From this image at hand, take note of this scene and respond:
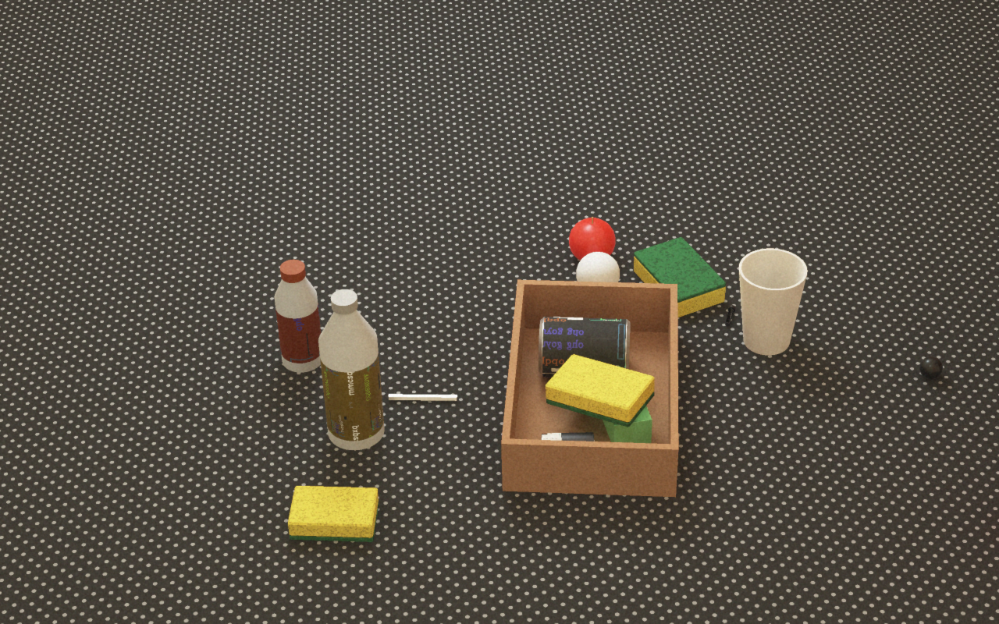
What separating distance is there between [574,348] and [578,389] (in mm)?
85

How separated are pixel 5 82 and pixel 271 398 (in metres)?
0.88

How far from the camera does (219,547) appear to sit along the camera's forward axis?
212.5 centimetres

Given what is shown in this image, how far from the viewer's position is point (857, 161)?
2.69 m

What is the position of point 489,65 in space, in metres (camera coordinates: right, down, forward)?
(-0.015, -0.378, 2.902)

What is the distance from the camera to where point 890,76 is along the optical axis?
9.368ft

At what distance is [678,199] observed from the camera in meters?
2.62

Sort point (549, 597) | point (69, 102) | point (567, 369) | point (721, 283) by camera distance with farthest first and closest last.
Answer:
1. point (69, 102)
2. point (721, 283)
3. point (567, 369)
4. point (549, 597)

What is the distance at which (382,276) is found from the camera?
8.207ft

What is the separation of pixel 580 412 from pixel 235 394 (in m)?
0.43

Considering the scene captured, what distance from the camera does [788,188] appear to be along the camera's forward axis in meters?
2.64

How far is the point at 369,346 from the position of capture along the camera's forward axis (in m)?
2.16

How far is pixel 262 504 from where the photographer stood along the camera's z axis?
2.18 metres

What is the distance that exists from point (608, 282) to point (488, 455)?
285 millimetres

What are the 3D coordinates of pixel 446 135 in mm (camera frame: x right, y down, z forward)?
(-77, -258, 2757)

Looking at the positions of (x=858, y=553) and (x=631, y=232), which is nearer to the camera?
(x=858, y=553)

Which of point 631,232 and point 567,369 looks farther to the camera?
point 631,232
